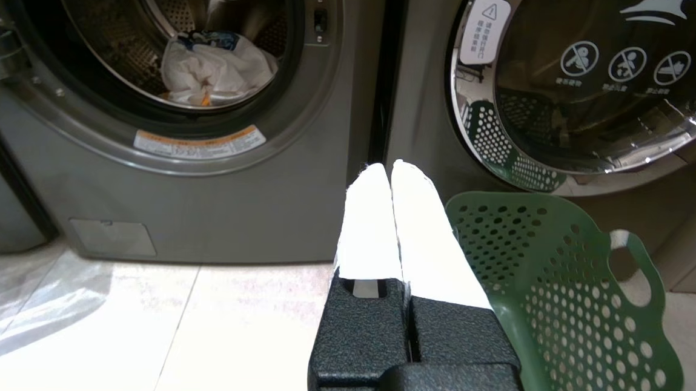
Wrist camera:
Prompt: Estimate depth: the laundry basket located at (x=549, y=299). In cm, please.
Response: 77.4 cm from the camera.

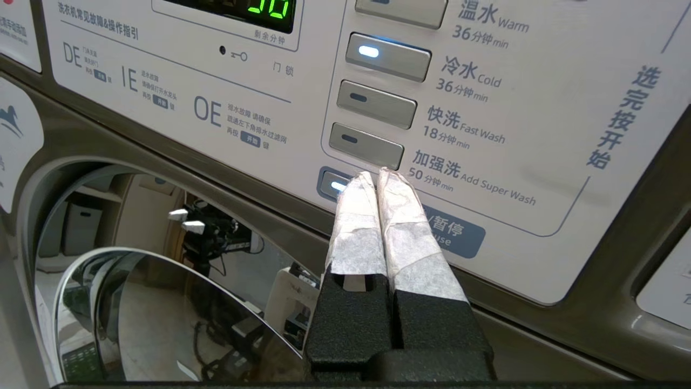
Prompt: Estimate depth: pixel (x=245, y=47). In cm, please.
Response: 13.9 cm from the camera.

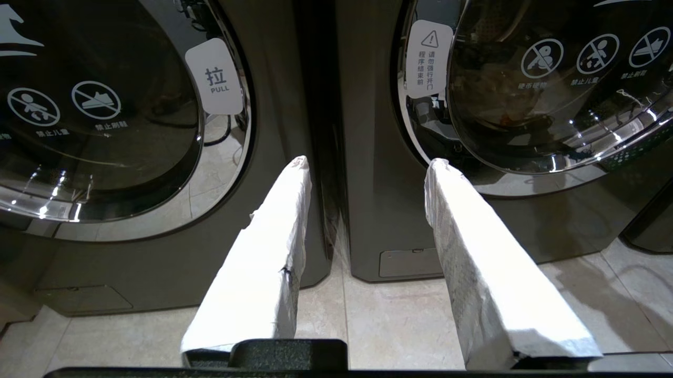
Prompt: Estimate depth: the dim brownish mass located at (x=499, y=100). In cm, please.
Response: 49.0 cm from the camera.

